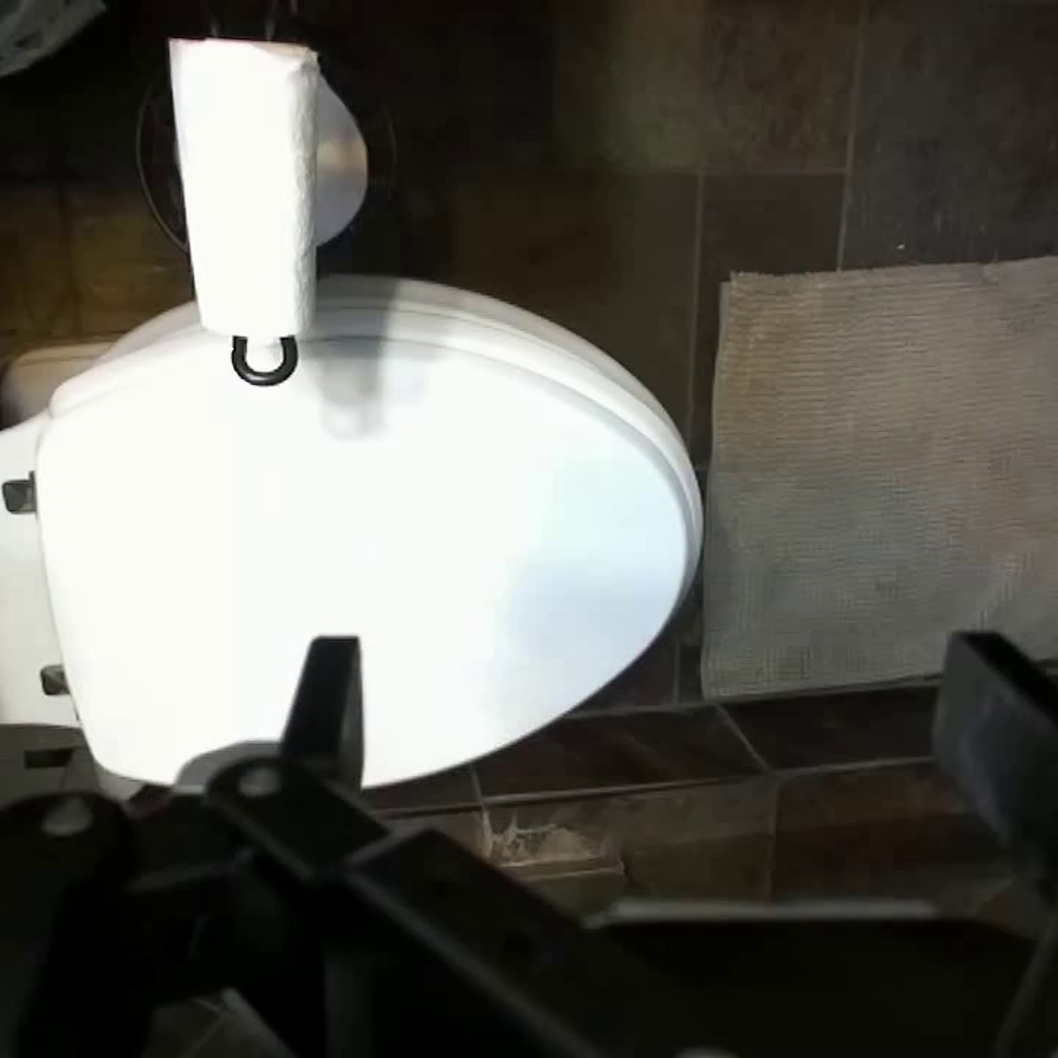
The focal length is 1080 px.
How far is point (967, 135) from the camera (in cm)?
106.9
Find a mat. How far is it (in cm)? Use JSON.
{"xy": [976, 470], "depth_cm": 117.4}
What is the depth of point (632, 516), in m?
0.73
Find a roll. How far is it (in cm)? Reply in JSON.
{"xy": [249, 193], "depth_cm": 46.0}
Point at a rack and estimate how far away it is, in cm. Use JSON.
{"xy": [263, 381], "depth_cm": 49.0}
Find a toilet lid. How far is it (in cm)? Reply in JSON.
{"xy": [373, 545], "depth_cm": 69.8}
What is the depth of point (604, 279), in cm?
106.7
